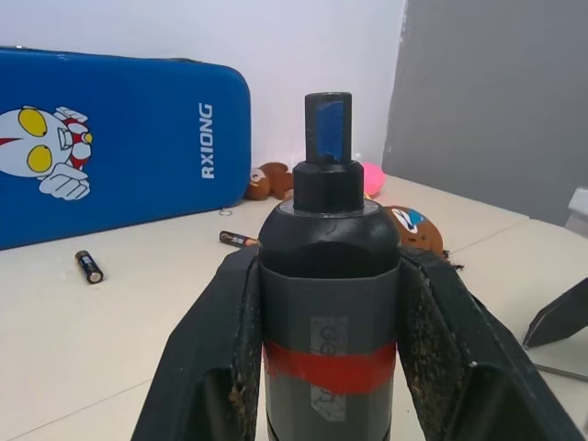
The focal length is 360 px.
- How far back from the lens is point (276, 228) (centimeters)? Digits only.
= 8.1
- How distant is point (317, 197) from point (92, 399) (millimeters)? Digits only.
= 214
